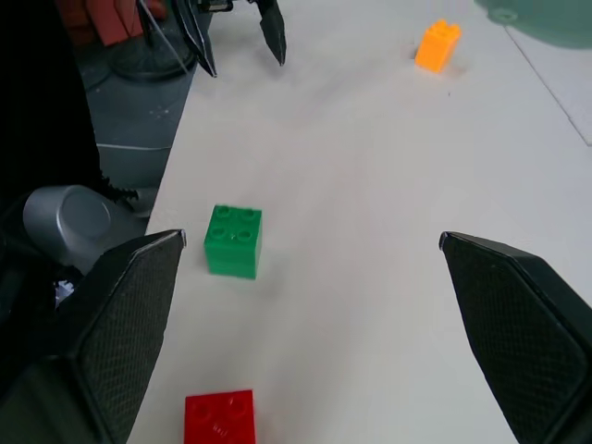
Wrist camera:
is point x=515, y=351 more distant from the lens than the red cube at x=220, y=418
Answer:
No
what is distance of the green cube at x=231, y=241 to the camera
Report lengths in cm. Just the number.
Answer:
21.0
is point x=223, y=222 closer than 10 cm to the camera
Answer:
No
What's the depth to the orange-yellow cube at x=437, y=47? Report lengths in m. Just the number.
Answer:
0.420
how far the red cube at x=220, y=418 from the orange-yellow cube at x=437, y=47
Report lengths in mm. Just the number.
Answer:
437
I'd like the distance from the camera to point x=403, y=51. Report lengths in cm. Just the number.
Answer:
46.5
